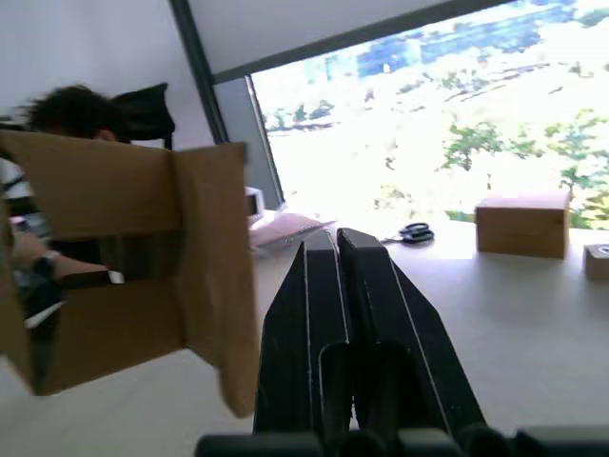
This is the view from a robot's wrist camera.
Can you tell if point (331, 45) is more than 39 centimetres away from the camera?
yes

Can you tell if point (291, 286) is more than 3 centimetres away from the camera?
yes

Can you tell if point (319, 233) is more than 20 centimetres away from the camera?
no

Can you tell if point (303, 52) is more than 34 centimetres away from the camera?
yes

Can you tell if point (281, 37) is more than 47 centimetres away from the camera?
yes

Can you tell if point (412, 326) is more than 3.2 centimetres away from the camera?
yes

